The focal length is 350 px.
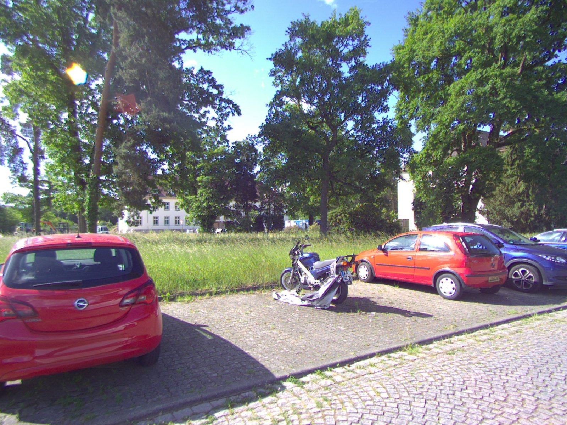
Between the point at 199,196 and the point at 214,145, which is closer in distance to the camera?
the point at 199,196

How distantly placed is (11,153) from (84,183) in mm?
19045

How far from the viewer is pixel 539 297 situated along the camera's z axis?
317 inches

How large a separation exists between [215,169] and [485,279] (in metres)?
49.2

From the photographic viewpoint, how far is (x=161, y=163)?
2875 cm

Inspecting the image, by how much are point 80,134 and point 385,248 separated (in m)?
23.1

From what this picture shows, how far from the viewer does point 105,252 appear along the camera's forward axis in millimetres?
3674

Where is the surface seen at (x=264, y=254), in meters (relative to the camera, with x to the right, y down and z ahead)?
(-0.54, 1.13, 9.69)

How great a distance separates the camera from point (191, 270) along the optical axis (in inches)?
333

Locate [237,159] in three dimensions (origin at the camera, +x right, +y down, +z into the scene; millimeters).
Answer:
(-7139, -7930, 53704)

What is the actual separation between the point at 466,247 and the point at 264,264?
188 inches

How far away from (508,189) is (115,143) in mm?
43137

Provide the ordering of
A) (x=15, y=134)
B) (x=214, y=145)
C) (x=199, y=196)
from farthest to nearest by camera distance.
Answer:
(x=214, y=145), (x=199, y=196), (x=15, y=134)

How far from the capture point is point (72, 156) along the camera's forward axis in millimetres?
24019

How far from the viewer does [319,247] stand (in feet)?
38.9

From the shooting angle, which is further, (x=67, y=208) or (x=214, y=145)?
(x=214, y=145)

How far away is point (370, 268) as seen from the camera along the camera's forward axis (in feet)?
31.2

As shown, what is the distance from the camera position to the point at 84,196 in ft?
81.1

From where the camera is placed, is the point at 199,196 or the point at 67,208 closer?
the point at 67,208

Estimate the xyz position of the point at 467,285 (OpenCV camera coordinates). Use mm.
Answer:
(3831, 1479, 7510)

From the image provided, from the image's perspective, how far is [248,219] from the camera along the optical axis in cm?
5135

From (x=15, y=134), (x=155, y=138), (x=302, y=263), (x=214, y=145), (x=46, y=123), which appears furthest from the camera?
(x=214, y=145)

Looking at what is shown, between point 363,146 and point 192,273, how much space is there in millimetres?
19555
